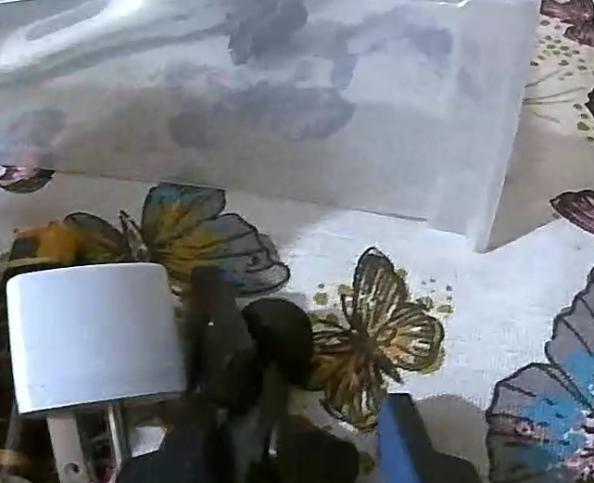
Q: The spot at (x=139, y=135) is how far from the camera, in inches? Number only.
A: 6.5
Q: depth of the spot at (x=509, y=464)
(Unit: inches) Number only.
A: 4.5
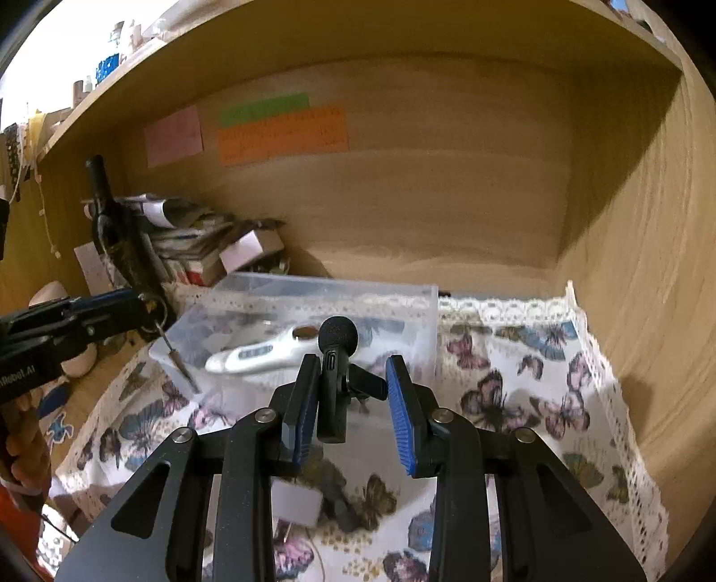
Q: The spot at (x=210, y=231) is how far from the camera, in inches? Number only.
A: 13.5
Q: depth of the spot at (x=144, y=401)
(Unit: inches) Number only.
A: 9.6
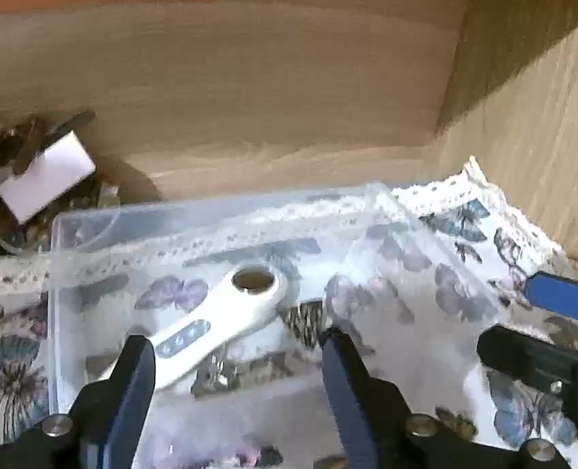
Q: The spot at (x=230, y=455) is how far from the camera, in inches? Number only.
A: 8.3
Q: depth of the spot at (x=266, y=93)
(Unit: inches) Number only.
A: 15.7
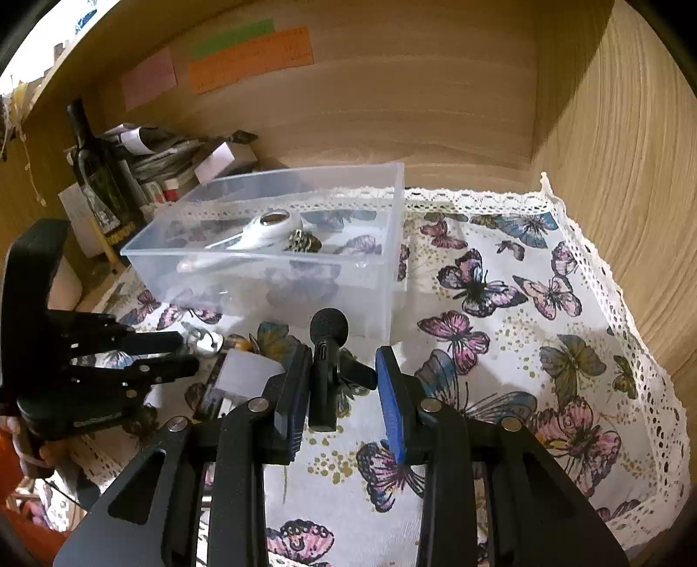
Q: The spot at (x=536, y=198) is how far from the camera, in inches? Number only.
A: 10.6
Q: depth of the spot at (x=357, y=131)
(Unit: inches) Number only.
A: 13.4
